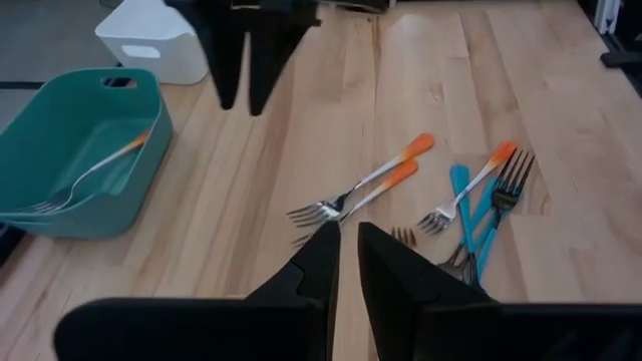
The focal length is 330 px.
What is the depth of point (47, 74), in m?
2.00
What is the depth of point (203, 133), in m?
0.43
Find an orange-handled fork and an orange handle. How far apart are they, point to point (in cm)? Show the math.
Orange-handled fork: pixel (313, 215), depth ≈ 34.8 cm
Orange handle: pixel (408, 166), depth ≈ 37.1 cm
Gap across the image ≈ 12.0 cm
Depth gap = 37.1 − 34.8 = 2.3 cm
Straight-line distance = √(gap across the image² + depth gap²) = √(12.0² + 2.3²) = 12.2 cm
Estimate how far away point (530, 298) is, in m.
0.28
